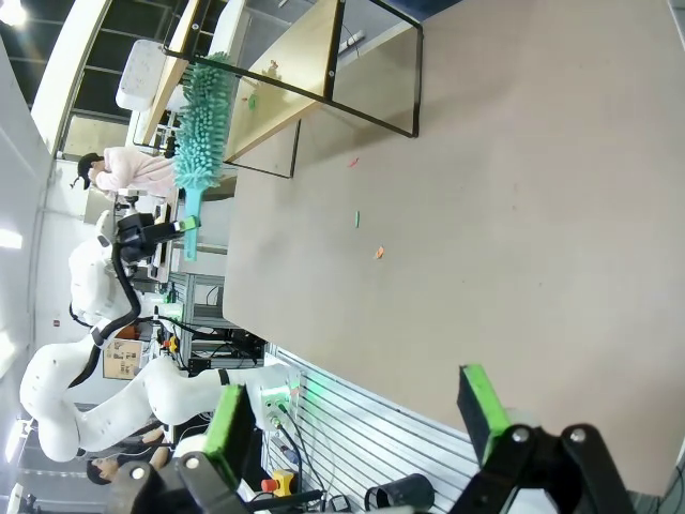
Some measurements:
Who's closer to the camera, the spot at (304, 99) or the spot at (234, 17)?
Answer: The spot at (304, 99) is closer to the camera.
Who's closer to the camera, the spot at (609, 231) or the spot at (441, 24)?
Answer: The spot at (609, 231) is closer to the camera.
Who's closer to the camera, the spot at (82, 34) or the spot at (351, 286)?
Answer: The spot at (351, 286) is closer to the camera.
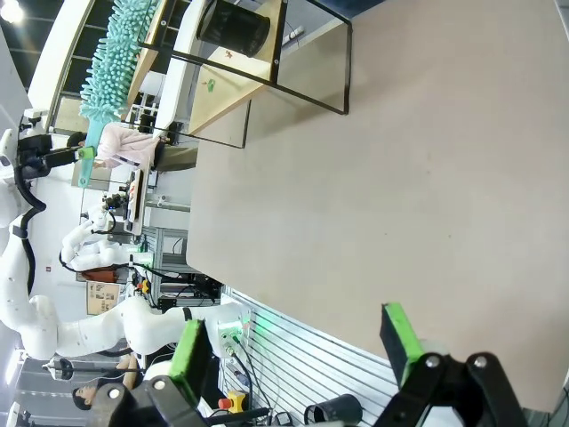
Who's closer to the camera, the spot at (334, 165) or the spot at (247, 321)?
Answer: The spot at (334, 165) is closer to the camera.
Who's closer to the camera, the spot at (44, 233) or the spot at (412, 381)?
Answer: The spot at (412, 381) is closer to the camera.
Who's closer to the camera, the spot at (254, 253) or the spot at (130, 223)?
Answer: The spot at (254, 253) is closer to the camera.
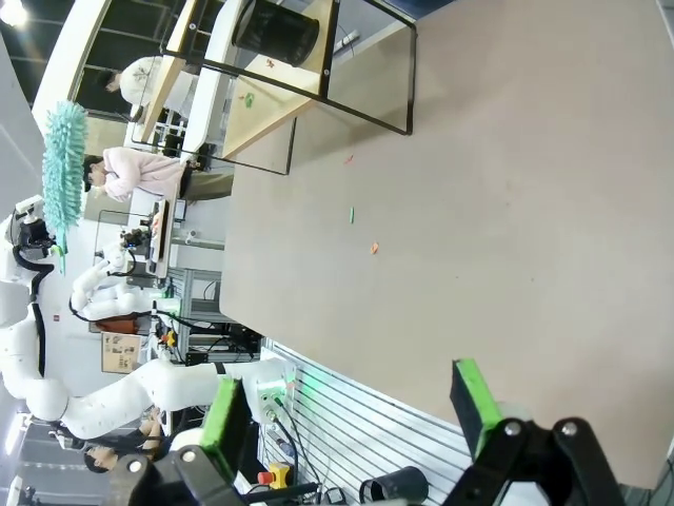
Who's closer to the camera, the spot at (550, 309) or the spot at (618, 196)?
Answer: The spot at (618, 196) is closer to the camera.
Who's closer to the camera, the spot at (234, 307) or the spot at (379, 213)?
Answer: The spot at (379, 213) is closer to the camera.
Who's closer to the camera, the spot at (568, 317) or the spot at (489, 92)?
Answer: The spot at (568, 317) is closer to the camera.
